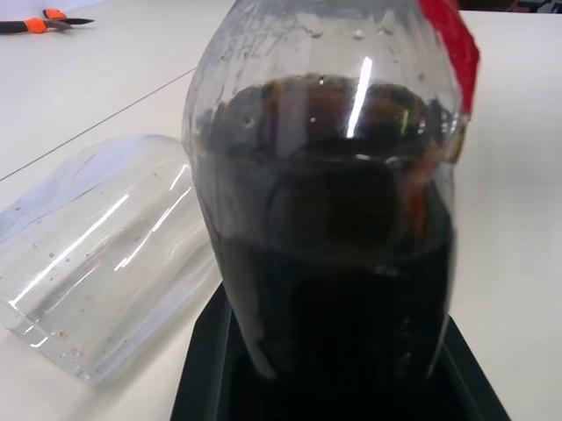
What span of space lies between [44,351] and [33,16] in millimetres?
613

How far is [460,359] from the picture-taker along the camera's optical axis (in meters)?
0.066

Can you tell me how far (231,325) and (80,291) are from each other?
0.105 meters

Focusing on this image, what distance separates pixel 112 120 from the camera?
10.86 inches

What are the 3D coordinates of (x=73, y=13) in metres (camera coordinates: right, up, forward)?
(-0.342, 0.332, 0.559)

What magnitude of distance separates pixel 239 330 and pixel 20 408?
0.355 feet

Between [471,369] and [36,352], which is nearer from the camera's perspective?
[471,369]

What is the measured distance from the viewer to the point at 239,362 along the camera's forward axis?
62 millimetres

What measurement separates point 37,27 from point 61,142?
35.8cm

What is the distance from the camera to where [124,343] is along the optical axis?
0.134 metres

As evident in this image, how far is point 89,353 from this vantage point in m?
0.131

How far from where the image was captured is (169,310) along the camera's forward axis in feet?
0.475

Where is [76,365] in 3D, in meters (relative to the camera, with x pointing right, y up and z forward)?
(-0.077, -0.057, 0.128)

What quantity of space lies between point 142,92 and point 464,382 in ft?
1.076

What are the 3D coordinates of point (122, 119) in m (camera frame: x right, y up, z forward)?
(-0.127, 0.076, 0.275)

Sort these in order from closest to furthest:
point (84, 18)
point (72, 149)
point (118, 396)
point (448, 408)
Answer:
1. point (448, 408)
2. point (118, 396)
3. point (72, 149)
4. point (84, 18)

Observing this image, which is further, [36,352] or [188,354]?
[36,352]

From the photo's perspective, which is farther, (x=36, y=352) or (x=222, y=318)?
(x=36, y=352)

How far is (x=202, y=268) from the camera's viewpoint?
0.524 feet

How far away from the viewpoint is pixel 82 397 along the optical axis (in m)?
0.120

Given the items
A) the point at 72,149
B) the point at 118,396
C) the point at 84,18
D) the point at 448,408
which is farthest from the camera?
the point at 84,18

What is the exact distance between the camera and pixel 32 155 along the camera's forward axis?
0.789 feet
